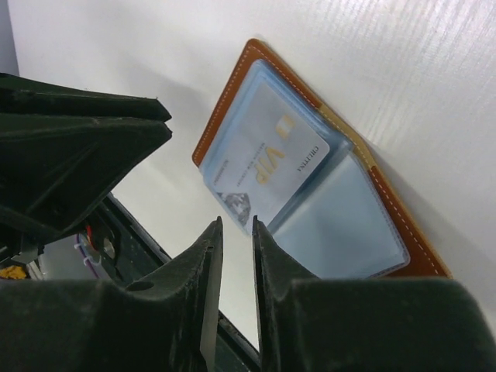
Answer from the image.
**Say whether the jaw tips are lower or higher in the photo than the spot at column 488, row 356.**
In the photo, the jaw tips appear higher than the spot at column 488, row 356.

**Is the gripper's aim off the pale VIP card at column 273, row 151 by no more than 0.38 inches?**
no

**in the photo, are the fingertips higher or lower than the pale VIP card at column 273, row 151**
The fingertips are lower in the photo.

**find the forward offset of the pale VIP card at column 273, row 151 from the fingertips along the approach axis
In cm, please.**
The pale VIP card at column 273, row 151: 4.8 centimetres.

